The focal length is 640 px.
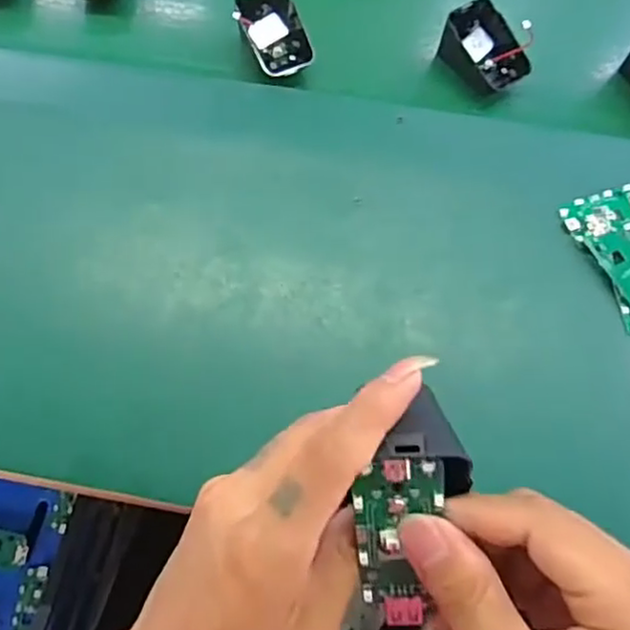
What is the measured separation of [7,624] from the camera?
52.0cm

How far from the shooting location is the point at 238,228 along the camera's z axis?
41.7 cm

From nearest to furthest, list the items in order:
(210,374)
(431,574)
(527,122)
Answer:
(431,574) < (210,374) < (527,122)

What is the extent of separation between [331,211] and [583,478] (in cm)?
22.1

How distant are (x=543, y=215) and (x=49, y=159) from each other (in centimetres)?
34.3

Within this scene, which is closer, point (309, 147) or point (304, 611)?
point (304, 611)

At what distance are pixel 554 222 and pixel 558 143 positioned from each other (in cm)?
7.1

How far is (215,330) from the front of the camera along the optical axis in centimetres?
39.6

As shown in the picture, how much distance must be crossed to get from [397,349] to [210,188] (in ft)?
0.54

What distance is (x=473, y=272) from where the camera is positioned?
16.80 inches

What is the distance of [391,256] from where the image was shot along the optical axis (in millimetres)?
422

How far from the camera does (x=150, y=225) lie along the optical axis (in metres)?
0.41

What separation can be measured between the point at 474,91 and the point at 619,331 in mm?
201

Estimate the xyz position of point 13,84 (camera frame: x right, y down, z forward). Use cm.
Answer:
(-22.3, -17.1, 43.5)

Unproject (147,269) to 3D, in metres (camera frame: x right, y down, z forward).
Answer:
(-0.109, -0.030, 0.405)

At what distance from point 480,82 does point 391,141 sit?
0.309 feet

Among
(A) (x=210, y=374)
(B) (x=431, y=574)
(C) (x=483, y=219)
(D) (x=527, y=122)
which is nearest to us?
(B) (x=431, y=574)

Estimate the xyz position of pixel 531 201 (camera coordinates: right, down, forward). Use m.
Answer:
(0.146, -0.080, 0.450)

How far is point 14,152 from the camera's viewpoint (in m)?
0.41

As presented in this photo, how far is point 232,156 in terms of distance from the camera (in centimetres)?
43.5

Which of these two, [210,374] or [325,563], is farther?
[210,374]

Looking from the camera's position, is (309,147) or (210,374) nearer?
(210,374)

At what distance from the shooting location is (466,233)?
0.43 meters
